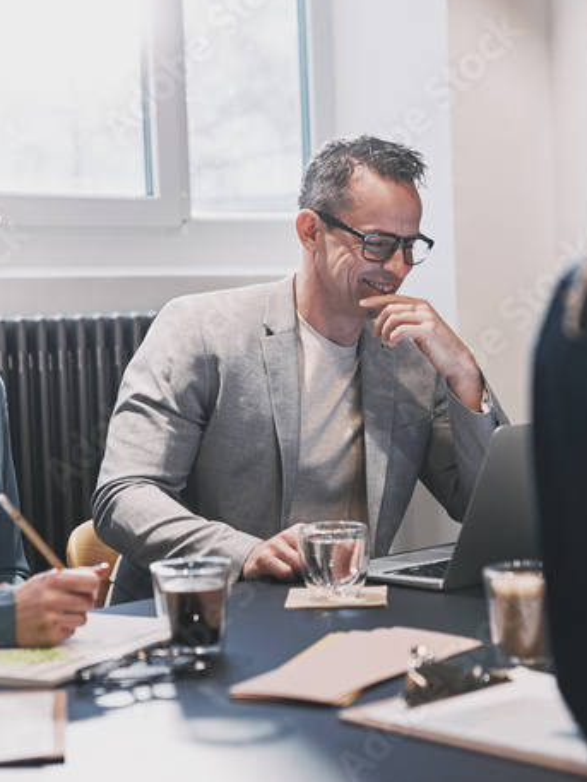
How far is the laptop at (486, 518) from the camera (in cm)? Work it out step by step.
Opposite edges: (530, 424), (378, 581)
Physical size ≈ 30.5 cm
Size in pixels = √((530 − 378)² + (581 − 424)²) = 219 px
Focal length ≈ 1250 px
Depth = focal length × physical size / size in pixels = 1250 × 30.5 / 219 = 174.1 cm
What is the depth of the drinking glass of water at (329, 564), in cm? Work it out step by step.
Opposite edges: (333, 520), (333, 598)
Physical size ≈ 10.6 cm
Size in pixels = 598 − 520 = 78 px
Depth = focal length × physical size / size in pixels = 1250 × 10.6 / 78 = 169.9 cm
